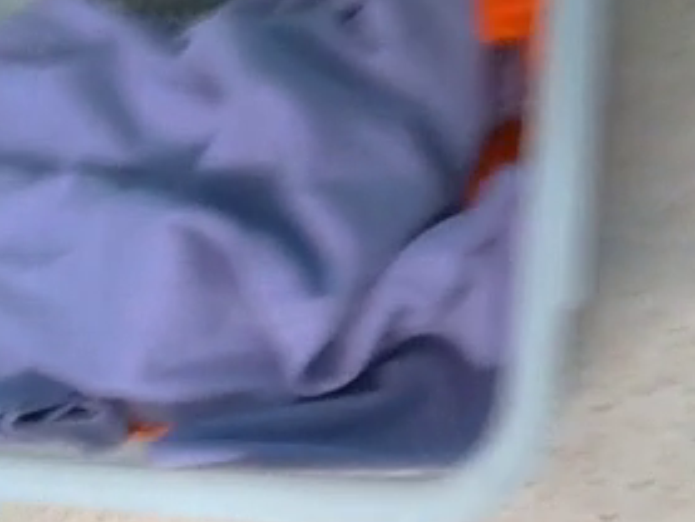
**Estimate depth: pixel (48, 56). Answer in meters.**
about 0.388m

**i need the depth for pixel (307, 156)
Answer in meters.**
about 0.311m

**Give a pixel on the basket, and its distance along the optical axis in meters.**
(568, 144), 0.270m

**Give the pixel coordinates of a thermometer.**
not found

